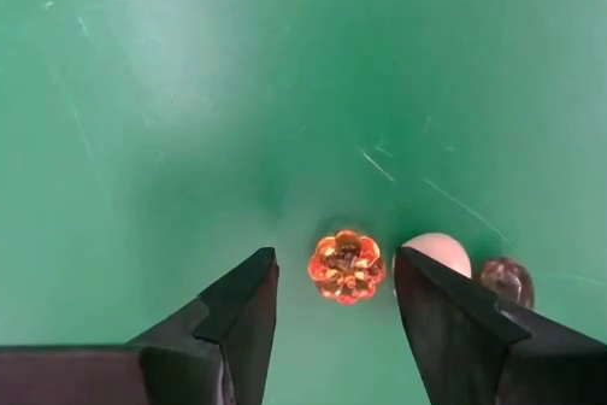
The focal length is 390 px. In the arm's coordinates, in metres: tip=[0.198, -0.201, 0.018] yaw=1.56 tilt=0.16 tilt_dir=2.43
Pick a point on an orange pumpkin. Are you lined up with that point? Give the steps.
Orange pumpkin: pixel (347, 265)
Spot straight below the gripper: (327, 248)
Gap right in the image ≈ 0.006 m
Gap up in the image ≈ -0.005 m
Image right, in the arm's axes = (cos(yaw), sin(yaw)) = (cos(1.56), sin(1.56)) = (0.011, 1.000)
Image up, in the arm's axes = (-sin(yaw), cos(yaw)) = (-1.000, 0.011)
Move = gap right × image right + gap up × image up = 0.006 × (0.011, 1.000) + (-0.005) × (-1.000, 0.011) = (0.005, 0.006) m
New position = tip + move = (0.198, -0.201) + (0.005, 0.006) = (0.203, -0.195) m
Length of the move = √(0.005² + 0.006²) = 0.008 m
Lined up (within 0.02 m)? 0.008 < 0.02, so yes
